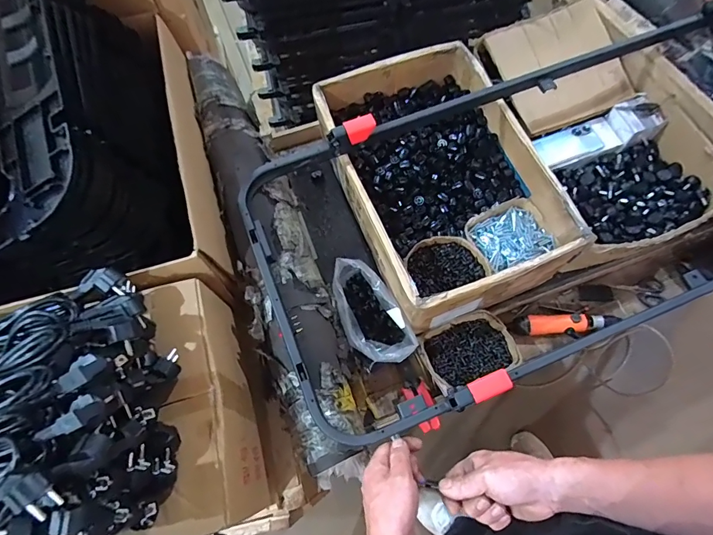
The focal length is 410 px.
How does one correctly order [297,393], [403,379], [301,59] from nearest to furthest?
[297,393], [403,379], [301,59]

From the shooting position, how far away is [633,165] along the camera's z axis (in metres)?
0.881

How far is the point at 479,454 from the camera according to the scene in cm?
51.9

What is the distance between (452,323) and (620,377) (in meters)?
0.921

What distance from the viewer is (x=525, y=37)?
3.156 feet

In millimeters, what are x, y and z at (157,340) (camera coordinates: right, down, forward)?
(-280, 104, 588)

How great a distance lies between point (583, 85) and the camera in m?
0.913

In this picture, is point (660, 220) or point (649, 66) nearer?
point (660, 220)

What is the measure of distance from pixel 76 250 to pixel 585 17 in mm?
1141

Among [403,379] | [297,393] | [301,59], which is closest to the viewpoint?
[297,393]

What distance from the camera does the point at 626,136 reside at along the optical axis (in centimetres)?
89.9

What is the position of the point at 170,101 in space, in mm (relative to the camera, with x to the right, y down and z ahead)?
(-317, -282, 723)

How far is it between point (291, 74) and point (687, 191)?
5.185 feet

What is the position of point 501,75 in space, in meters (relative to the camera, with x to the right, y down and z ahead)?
(0.336, -0.441, 0.946)

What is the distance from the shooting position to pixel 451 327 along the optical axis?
79.9 cm

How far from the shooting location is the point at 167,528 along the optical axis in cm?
49.2

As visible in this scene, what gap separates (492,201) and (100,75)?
28.51 inches

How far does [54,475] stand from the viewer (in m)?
0.391

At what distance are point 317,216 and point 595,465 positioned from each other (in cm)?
70.7

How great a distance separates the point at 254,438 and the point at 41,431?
297 millimetres

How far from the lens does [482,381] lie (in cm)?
53.2

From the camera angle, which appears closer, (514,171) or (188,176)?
(188,176)

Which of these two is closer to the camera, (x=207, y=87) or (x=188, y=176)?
(x=188, y=176)
